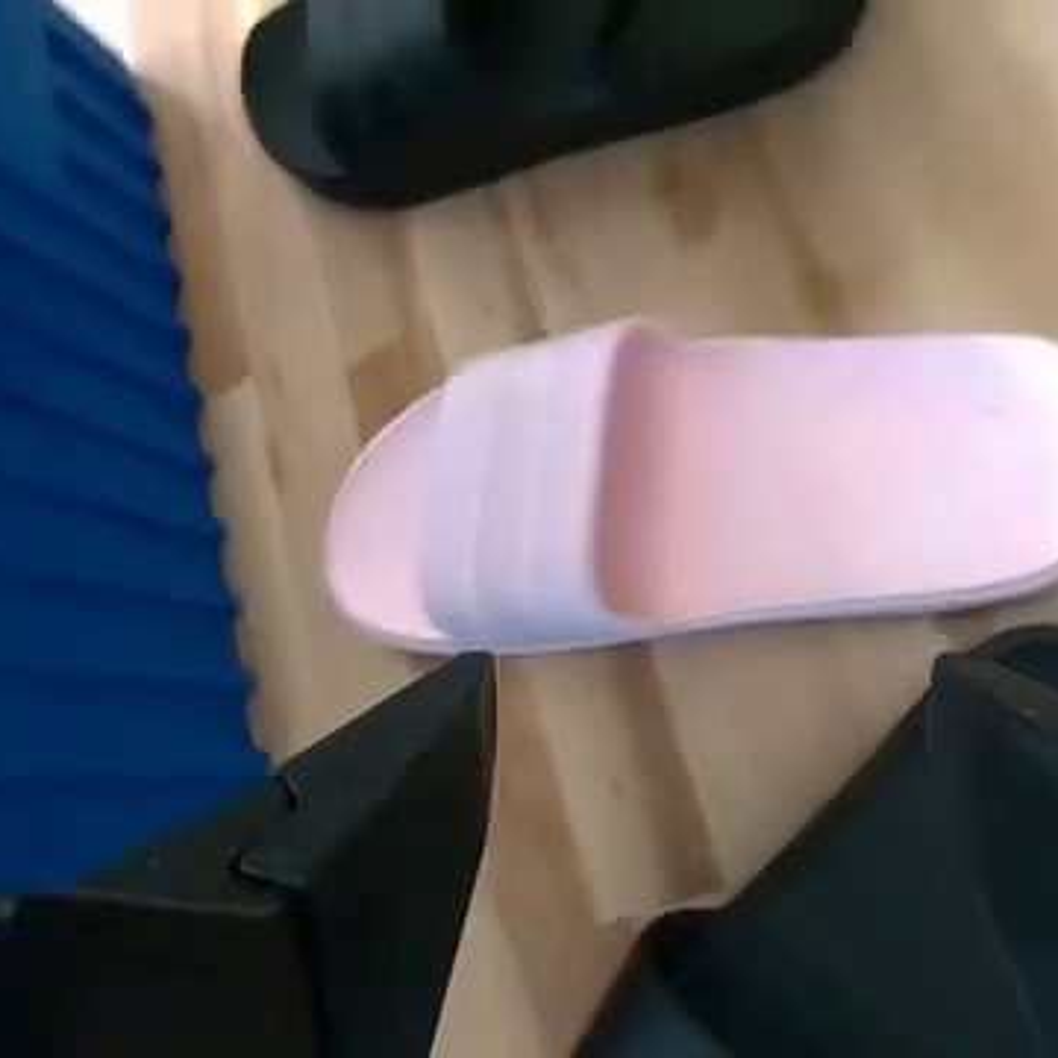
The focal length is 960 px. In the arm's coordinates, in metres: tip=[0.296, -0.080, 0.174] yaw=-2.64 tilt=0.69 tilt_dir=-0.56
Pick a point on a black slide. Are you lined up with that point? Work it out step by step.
Black slide: pixel (415, 98)
Going straight down, the gripper lands at: (923, 743)
Error right in the picture ≈ -0.159 m
Error up in the picture ≈ 0.233 m
Picture right, in the arm's axes = (cos(yaw), sin(yaw)) = (cos(-2.64), sin(-2.64)) = (-0.877, -0.481)
Picture up, in the arm's axes = (-sin(yaw), cos(yaw)) = (0.481, -0.877)
Move = error right × picture right + error up × picture up = -0.159 × (-0.877, -0.481) + 0.233 × (0.481, -0.877) = (0.252, -0.128) m
Goal = tip + move = (0.296, -0.080) + (0.252, -0.128) = (0.548, -0.208) m
Distance to move = √(0.252² + (-0.128)²) = 0.283 m
Lined up (within 0.02 m)? 0.283 ≥ 0.02, so no
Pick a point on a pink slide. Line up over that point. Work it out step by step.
Pink slide: pixel (645, 486)
Going straight down, the gripper lands at: (923, 743)
Error right in the picture ≈ -0.071 m
Error up in the picture ≈ 0.075 m
Picture right, in the arm's axes = (cos(yaw), sin(yaw)) = (cos(-2.64), sin(-2.64)) = (-0.877, -0.481)
Picture up, in the arm's axes = (-sin(yaw), cos(yaw)) = (0.481, -0.877)
Move = error right × picture right + error up × picture up = -0.071 × (-0.877, -0.481) + 0.075 × (0.481, -0.877) = (0.098, -0.032) m
Goal = tip + move = (0.296, -0.080) + (0.098, -0.032) = (0.394, -0.112) m
Distance to move = √(0.098² + (-0.032)²) = 0.103 m
Already lined up (within 0.02 m)? 0.103 ≥ 0.02, so no
